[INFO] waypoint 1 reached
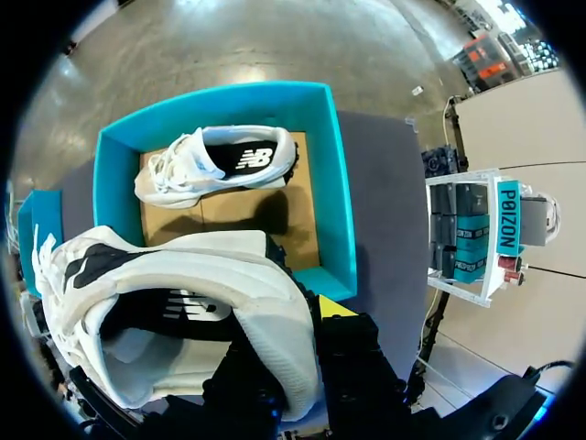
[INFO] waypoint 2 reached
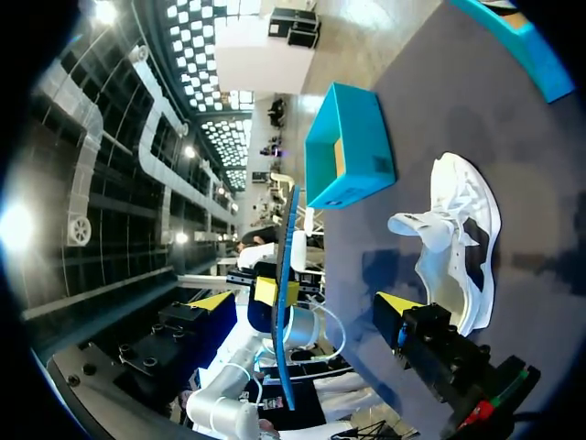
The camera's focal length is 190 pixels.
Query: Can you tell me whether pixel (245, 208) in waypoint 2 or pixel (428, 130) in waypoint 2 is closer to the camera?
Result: pixel (428, 130) in waypoint 2
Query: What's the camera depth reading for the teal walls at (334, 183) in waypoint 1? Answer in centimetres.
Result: 25.6 centimeters
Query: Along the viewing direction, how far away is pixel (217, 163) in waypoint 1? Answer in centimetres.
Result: 28.1 centimeters
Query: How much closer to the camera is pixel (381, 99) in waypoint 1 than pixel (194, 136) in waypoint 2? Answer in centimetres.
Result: 507.6 centimeters
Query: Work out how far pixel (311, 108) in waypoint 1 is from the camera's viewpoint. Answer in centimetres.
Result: 26.1 centimeters
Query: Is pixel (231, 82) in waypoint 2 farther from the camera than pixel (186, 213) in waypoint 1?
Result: yes
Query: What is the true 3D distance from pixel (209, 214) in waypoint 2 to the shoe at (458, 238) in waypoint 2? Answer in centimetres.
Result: 814.2 centimeters
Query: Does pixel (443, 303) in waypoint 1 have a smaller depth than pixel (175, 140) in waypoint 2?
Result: yes
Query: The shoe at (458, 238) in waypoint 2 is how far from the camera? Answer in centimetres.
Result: 18.0 centimeters
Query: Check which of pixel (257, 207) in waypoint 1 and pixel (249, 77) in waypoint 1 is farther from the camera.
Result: pixel (249, 77) in waypoint 1
